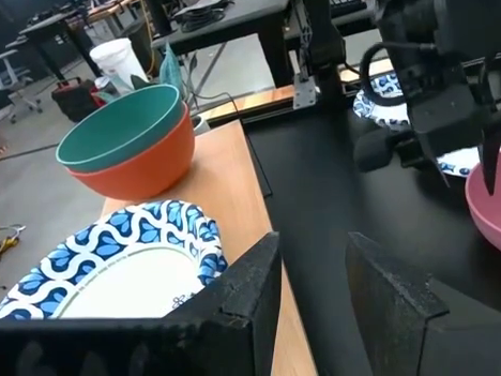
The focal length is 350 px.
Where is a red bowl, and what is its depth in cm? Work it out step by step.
Location: (146, 167)
Endpoints: (96, 191), (193, 138)
Size in pixels = sqrt((193 - 96)^2 + (191 - 138)^2) = 111 px
Physical size: about 12.0 cm
Depth = focal length * physical size / size in pixels = 350 * 12.0 / 111 = 37.8 cm
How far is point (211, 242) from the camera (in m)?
0.25
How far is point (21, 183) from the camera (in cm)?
315.1
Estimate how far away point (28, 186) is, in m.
3.07
